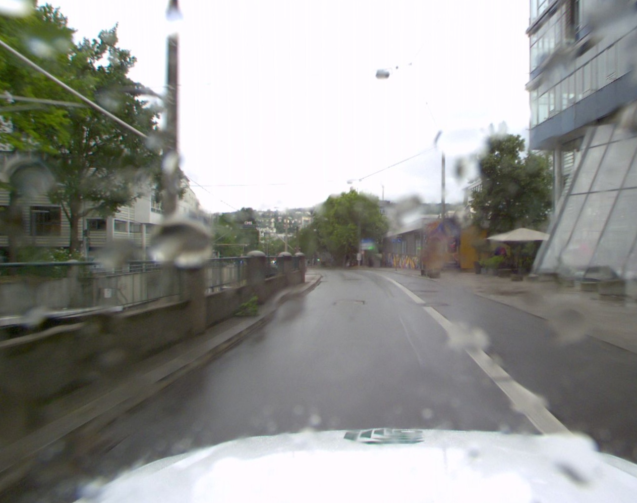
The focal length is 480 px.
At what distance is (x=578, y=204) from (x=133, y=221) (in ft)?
172

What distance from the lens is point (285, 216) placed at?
20.3 metres

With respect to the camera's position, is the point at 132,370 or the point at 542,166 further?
the point at 542,166

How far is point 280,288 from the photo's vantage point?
1666 cm

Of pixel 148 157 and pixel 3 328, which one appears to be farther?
pixel 148 157

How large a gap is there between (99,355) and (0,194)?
5469 centimetres

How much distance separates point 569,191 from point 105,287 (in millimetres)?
22000

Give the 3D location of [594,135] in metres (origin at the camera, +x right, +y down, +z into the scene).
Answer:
(13.17, -5.47, 21.31)

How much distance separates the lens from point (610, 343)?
6.84 m

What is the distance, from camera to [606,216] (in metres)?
19.0

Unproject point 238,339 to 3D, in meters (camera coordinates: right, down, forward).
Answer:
(-1.33, 1.52, 8.66)

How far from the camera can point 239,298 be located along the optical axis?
11.3 m

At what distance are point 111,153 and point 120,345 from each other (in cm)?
3535

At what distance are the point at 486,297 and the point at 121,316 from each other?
11097 millimetres

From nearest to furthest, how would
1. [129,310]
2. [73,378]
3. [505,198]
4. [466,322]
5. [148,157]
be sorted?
[73,378] < [129,310] < [466,322] < [505,198] < [148,157]

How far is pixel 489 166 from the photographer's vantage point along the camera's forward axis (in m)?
36.1

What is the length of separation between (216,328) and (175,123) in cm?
362

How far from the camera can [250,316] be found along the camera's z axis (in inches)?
433

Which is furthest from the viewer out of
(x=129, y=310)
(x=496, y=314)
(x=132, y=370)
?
(x=496, y=314)

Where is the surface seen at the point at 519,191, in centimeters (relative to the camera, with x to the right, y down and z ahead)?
(1572, -463, 3557)

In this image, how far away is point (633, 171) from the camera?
20.6 metres

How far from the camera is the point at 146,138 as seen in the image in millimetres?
8490

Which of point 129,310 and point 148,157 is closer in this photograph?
point 129,310
